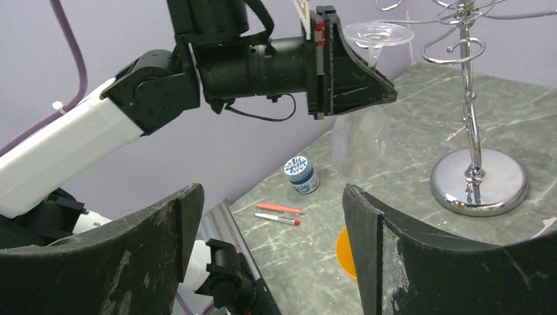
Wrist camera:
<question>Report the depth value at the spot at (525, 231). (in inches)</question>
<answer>16.7 inches</answer>
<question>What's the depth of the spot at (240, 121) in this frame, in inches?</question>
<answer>28.0 inches</answer>
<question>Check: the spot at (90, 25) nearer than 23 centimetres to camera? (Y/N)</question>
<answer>N</answer>
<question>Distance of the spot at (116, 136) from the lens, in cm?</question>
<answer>29.2 centimetres</answer>
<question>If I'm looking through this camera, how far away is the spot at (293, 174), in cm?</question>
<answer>64.1 centimetres</answer>
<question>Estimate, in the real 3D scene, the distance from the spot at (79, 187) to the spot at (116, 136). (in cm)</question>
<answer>43.1 centimetres</answer>
